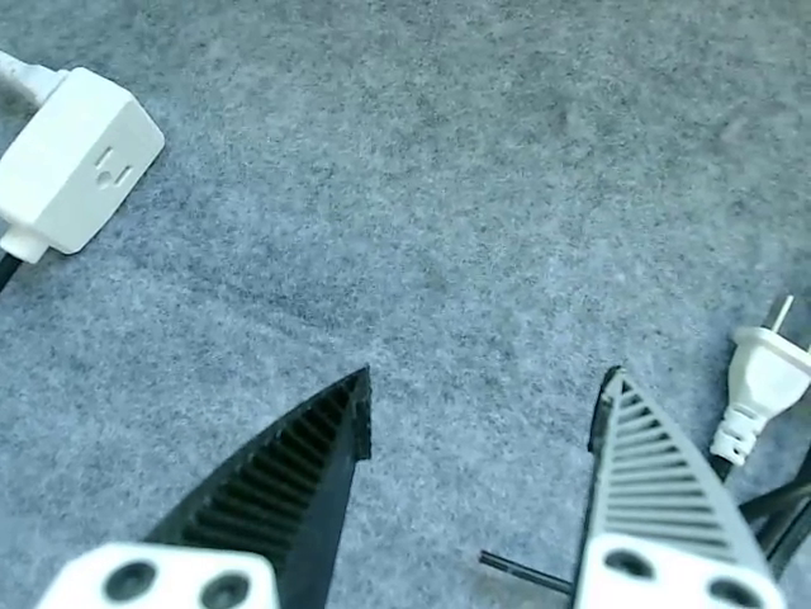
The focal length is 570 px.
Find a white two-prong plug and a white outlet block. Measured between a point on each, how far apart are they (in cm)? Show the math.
White two-prong plug: at (760, 381), depth ≈ 16.5 cm
White outlet block: at (76, 159), depth ≈ 16.1 cm
Difference across the image ≈ 20.4 cm
Depth difference = 16.5 − 16.1 = 0.4 cm
Distance = √(difference across the image² + depth difference²) = √(20.4² + 0.4²) = 20.4 cm
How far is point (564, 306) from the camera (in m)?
0.182
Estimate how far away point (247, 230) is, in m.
0.186
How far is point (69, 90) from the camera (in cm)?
16.5
